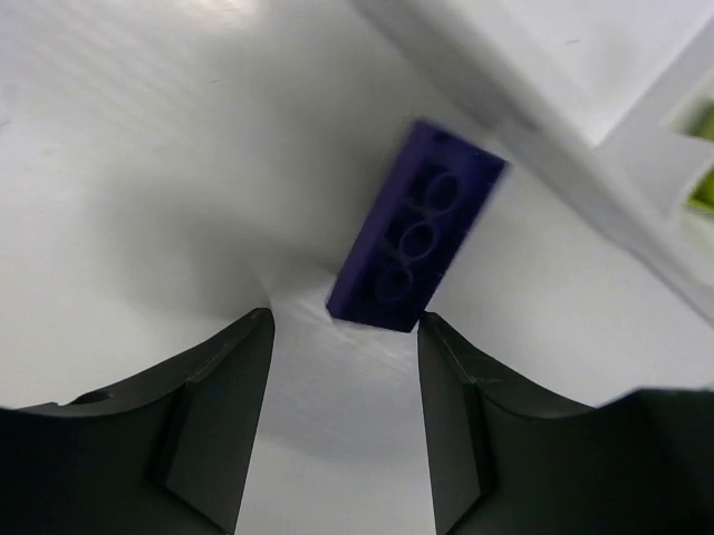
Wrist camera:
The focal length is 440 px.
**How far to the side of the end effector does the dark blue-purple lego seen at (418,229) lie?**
Right 0.024 m

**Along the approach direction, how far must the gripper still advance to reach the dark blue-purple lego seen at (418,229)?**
0.010 m

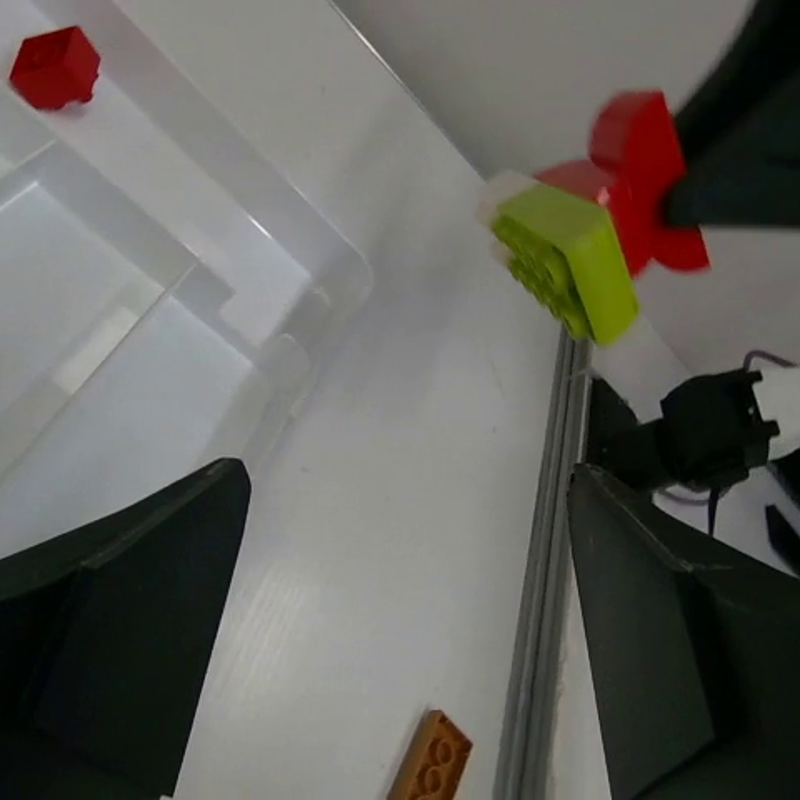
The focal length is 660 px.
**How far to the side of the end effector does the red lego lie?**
Left 0.175 m

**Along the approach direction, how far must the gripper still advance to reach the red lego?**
0.242 m

